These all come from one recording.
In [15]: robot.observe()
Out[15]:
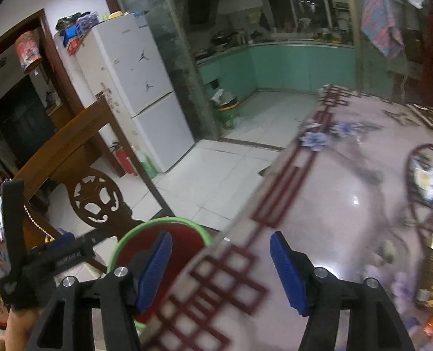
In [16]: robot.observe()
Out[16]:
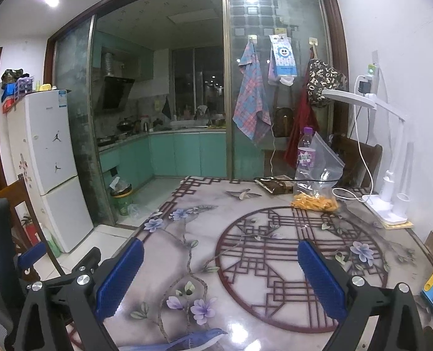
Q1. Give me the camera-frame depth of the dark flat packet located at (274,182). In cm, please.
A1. Approx. 70.2 centimeters.

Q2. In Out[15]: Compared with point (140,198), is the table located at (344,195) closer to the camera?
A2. Yes.

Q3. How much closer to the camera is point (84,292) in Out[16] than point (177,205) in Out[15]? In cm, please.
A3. 133.7 centimeters.

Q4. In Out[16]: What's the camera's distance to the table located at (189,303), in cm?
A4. Approx. 27.6 centimeters.

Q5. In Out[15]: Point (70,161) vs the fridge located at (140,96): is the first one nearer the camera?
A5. Yes.

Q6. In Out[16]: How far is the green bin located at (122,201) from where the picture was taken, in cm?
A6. Approx. 189.7 centimeters.

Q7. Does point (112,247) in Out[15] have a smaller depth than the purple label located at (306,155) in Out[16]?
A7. No.

